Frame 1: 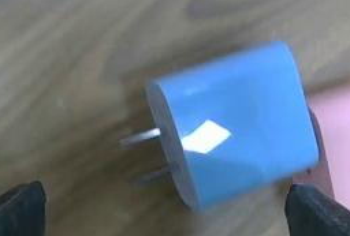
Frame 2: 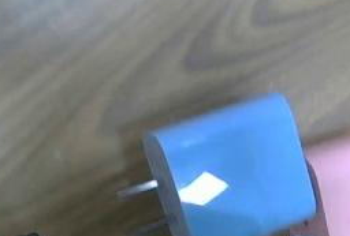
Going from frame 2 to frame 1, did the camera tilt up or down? down
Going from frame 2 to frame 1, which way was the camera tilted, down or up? down
